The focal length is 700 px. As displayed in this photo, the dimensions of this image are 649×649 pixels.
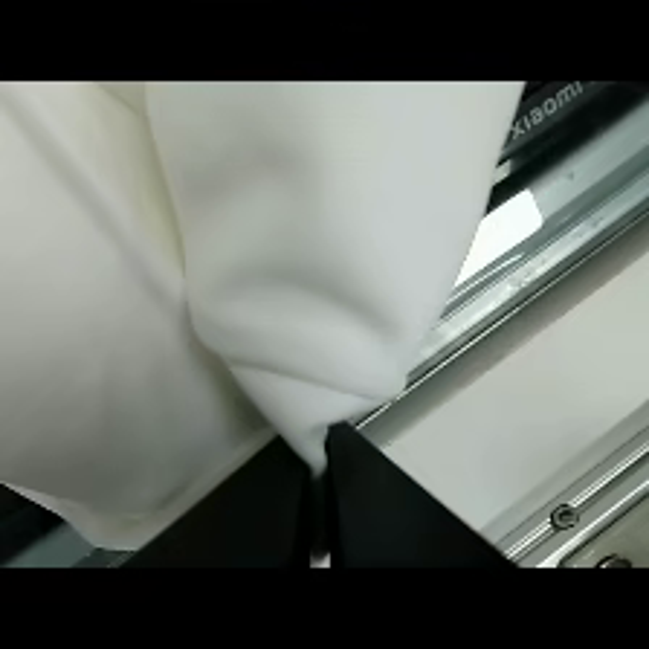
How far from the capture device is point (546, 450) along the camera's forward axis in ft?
0.840

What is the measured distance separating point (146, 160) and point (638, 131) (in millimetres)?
159

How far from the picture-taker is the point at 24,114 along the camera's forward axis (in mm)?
153

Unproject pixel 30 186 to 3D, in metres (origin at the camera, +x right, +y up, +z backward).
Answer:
(-0.062, 0.034, -0.158)

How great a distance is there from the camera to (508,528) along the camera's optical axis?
10.32 inches

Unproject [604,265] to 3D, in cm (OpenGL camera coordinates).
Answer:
(10.3, 2.4, -23.8)

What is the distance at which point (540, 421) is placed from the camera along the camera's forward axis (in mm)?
250

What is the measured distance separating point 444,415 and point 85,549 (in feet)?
0.402

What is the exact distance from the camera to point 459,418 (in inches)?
9.32

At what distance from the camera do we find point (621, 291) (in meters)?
0.242

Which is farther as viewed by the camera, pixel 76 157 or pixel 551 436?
pixel 551 436

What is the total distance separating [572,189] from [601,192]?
0.011m

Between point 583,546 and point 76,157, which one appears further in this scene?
point 583,546

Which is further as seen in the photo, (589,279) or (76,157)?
(589,279)

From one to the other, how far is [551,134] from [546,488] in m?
0.130

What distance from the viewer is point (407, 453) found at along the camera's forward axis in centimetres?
23.4

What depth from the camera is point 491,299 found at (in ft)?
0.750

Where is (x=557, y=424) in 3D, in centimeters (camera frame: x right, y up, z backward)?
(9.3, -3.2, -25.3)

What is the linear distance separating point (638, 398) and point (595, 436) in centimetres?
2.2

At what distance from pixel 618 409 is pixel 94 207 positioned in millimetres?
203

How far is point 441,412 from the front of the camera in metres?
0.233
